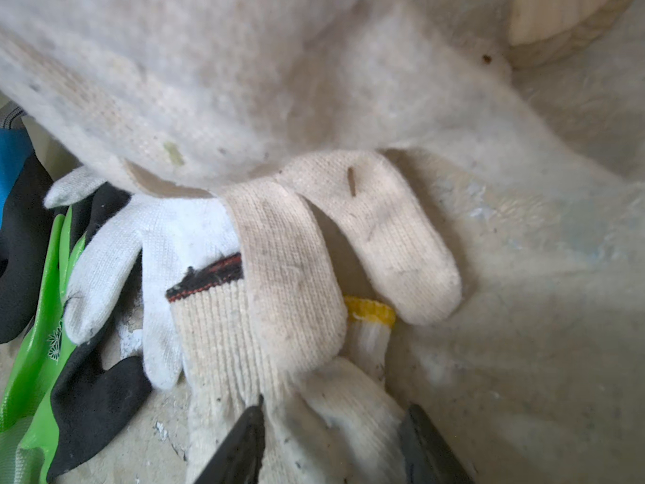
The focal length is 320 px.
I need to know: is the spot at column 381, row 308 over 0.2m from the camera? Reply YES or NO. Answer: NO
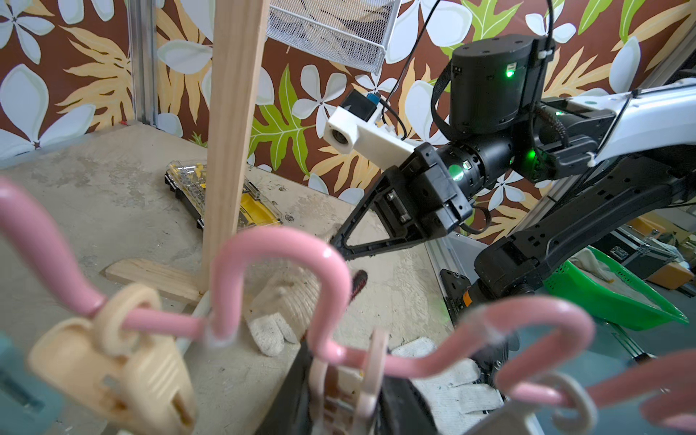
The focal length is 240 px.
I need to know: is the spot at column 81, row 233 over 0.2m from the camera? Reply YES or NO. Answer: YES
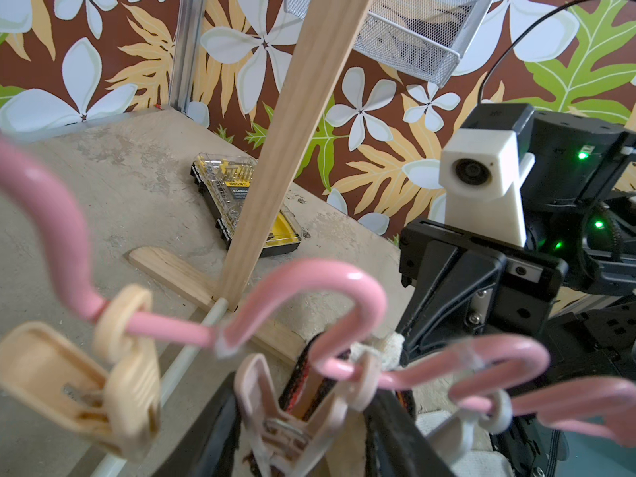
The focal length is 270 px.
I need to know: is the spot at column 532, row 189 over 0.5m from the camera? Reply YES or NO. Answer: NO
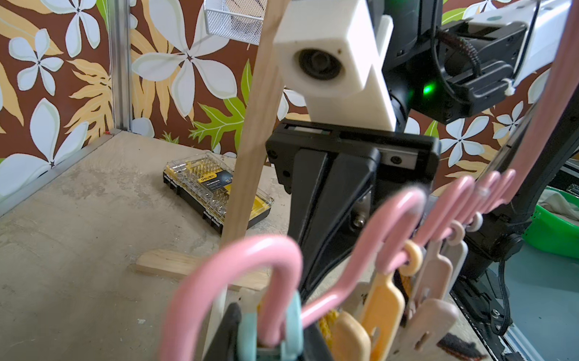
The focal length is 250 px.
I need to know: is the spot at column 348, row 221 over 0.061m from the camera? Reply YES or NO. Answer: YES
